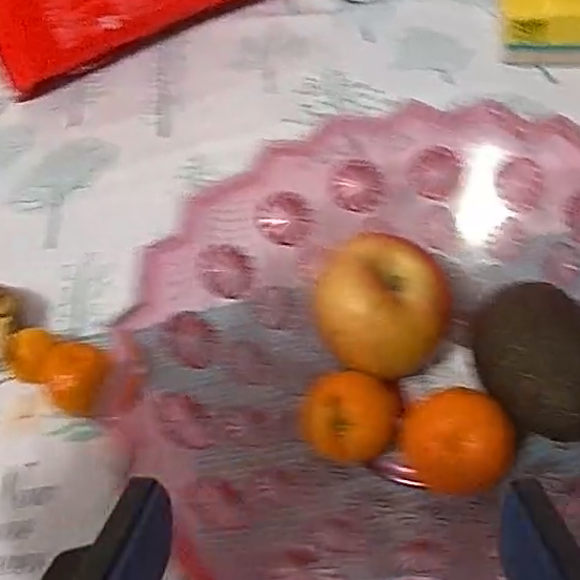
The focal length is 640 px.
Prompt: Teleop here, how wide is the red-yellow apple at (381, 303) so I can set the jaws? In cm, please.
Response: 6.2 cm.

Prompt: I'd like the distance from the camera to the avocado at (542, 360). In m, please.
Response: 0.243 m.

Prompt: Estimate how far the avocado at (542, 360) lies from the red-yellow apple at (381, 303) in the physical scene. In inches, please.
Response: 2.8 in.

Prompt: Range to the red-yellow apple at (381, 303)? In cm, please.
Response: 27.1 cm.

